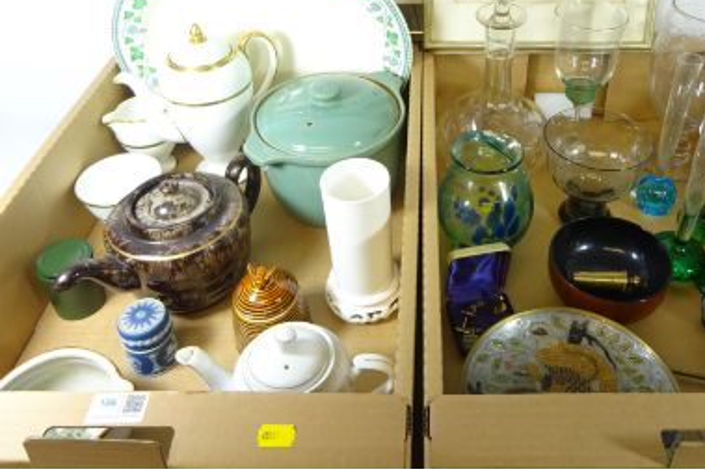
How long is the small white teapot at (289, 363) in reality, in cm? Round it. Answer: At its longest, the small white teapot at (289, 363) measures roughly 18 centimeters.
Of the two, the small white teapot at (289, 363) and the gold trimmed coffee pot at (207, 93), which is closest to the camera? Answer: Weighing the small white teapot at (289, 363) against the gold trimmed coffee pot at (207, 93) for camera distance, the nearer is the small white teapot.
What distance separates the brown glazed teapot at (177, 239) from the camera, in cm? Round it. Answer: The camera sees the brown glazed teapot at (177, 239) at a depth of 93 centimeters.
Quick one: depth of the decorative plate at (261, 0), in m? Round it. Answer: Relative to the camera, the decorative plate at (261, 0) sits at a depth of 1.16 meters.
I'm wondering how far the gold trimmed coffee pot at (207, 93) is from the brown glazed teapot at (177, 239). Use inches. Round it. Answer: Straight-line distance, the brown glazed teapot at (177, 239) to the gold trimmed coffee pot at (207, 93): 7 inches.
